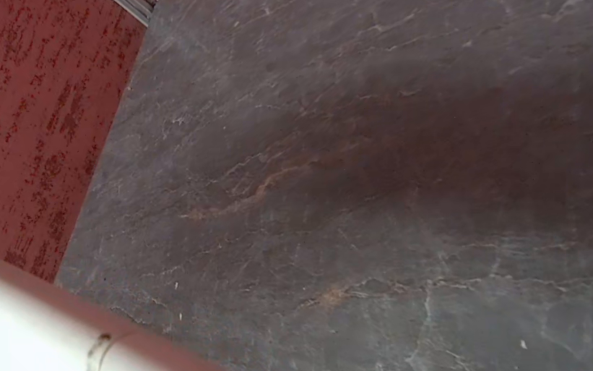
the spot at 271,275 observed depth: 37.4 centimetres
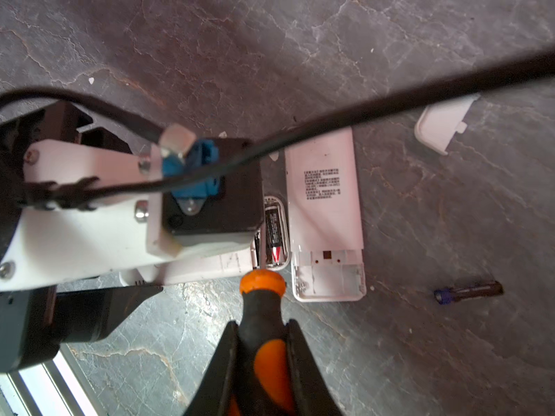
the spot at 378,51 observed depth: 21.0 centimetres
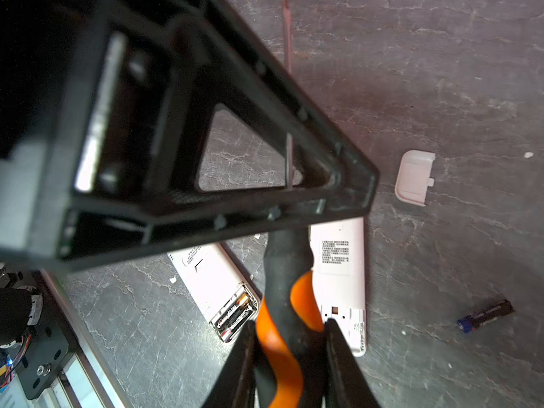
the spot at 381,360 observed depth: 20.9 centimetres
